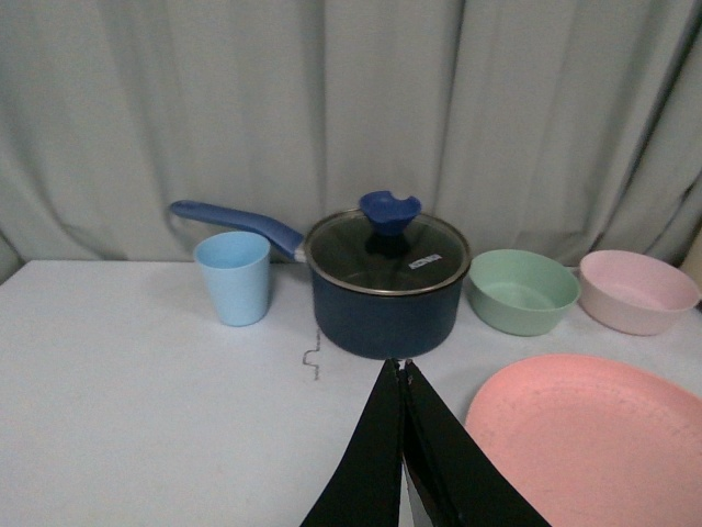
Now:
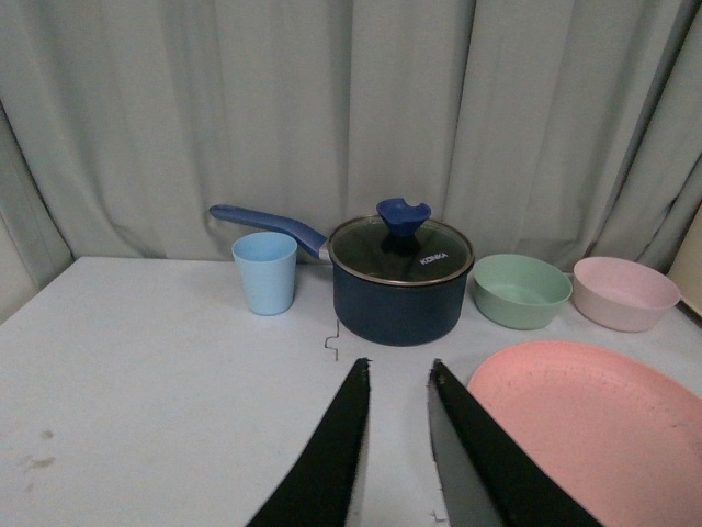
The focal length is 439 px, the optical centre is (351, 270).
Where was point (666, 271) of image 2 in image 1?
[680, 262]
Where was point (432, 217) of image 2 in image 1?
[423, 211]
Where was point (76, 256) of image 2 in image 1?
[24, 260]
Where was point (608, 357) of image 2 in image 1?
[624, 372]
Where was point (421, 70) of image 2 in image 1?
[408, 41]
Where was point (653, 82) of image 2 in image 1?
[675, 52]
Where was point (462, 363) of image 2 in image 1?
[458, 379]
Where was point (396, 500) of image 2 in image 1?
out of view
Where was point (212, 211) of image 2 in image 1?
[173, 208]
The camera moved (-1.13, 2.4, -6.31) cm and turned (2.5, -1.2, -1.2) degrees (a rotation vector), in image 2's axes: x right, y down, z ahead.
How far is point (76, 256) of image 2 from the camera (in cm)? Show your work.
Match in image 1: (24, 260)
Lens distortion: small
With the camera's turn undone = (24, 260) rotated by (-2.5, 1.2, 1.2) degrees = (38, 273)
Shift in x = 38 − 76 = -38 px
Pixels from centre = 38 − 351 = -313 px
Depth = (focal length × move right − pixels from centre × move ahead) ÷ shift = (439 × (-1.13) − (-313) × (-6.31)) ÷ (-38) = (-496.07 − 1975.03) ÷ (-38) = -2471.1 ÷ (-38) = 65.0 cm
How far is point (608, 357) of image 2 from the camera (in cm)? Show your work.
Match in image 1: (624, 372)
Lens distortion: small
With the camera's turn undone = (624, 372) rotated by (-2.5, 1.2, 1.2) degrees = (638, 400)
Shift in y = 400 − 357 = 43 px
Pixels from centre = 400 − 270 = 130 px
Depth = (focal length × move down − pixels from centre × move ahead) ÷ shift = (439 × 2.4 − 130 × (-6.31)) ÷ 43 = (1053.6 − (-820.3)) ÷ 43 = 1873.9 ÷ 43 = 43.6 cm
